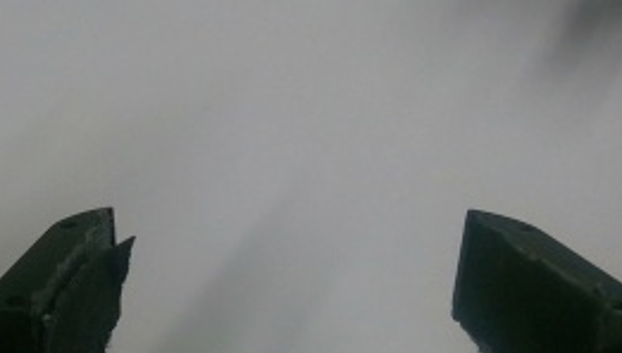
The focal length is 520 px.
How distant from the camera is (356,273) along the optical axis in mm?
225

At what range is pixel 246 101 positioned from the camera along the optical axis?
0.855ft

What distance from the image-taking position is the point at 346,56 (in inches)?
11.58

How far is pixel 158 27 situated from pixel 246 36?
47mm

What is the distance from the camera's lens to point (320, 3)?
0.312 m

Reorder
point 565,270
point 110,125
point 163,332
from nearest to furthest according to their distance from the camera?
point 565,270, point 163,332, point 110,125

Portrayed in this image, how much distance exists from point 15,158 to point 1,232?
36 millimetres

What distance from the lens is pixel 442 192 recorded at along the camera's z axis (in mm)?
260

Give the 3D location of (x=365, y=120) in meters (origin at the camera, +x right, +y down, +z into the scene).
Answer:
(0.027, -0.028, 0.272)

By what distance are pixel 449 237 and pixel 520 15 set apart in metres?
0.176

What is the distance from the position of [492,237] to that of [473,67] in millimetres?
237

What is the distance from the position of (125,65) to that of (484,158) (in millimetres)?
188

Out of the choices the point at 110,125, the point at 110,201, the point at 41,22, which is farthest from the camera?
the point at 41,22

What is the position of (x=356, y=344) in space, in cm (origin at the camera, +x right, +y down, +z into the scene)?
(1.8, 6.8, 20.8)

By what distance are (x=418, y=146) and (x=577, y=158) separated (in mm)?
89

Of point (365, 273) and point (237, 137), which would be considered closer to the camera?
point (365, 273)

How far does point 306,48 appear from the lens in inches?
11.41

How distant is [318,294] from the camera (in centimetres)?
21.5

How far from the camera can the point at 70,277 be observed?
0.074 meters

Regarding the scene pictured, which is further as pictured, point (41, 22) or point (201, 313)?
point (41, 22)

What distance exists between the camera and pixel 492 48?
32.5 cm

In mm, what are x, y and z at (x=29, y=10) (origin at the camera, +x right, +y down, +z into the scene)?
(-147, -87, 259)
